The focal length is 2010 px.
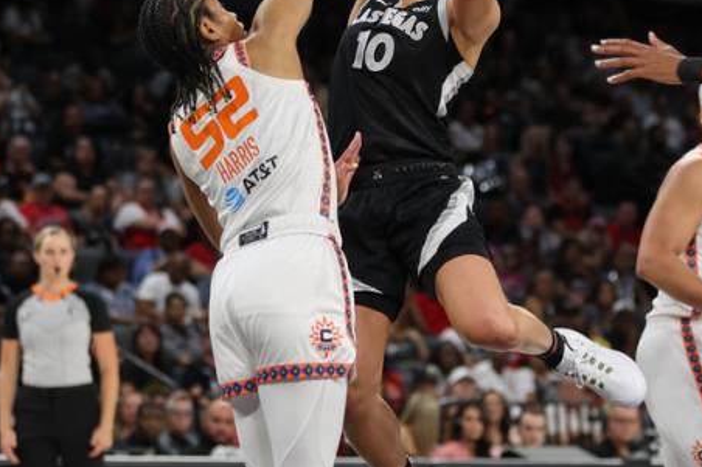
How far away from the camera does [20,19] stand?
2262 cm

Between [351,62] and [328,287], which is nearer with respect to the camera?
[328,287]

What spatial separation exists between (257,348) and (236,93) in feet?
2.67

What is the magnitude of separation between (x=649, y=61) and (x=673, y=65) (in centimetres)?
7

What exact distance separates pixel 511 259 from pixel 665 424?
1283 cm

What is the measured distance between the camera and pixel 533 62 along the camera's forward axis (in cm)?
2710

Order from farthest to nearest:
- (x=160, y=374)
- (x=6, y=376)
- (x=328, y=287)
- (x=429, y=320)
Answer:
1. (x=429, y=320)
2. (x=160, y=374)
3. (x=6, y=376)
4. (x=328, y=287)

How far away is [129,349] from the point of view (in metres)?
16.6

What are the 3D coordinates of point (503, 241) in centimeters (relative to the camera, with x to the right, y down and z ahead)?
(167, 8, 2180)

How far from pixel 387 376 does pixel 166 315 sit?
189cm

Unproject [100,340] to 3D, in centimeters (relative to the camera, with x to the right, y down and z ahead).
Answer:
(-156, 67, 1253)

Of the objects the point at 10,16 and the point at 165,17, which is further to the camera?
the point at 10,16

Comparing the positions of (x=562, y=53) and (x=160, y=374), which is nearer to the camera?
(x=160, y=374)

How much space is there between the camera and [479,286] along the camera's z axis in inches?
273

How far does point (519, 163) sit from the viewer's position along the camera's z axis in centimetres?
2321

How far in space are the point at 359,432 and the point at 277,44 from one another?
61.5 inches

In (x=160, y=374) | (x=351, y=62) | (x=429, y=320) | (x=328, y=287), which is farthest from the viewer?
(x=429, y=320)

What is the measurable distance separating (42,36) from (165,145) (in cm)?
216

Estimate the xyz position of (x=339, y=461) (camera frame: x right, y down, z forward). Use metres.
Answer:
(-0.08, 1.54, 13.54)

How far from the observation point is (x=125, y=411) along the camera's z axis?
580 inches

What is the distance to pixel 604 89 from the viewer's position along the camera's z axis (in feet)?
88.1

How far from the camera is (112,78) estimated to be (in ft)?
74.9

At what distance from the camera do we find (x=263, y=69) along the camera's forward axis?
635cm
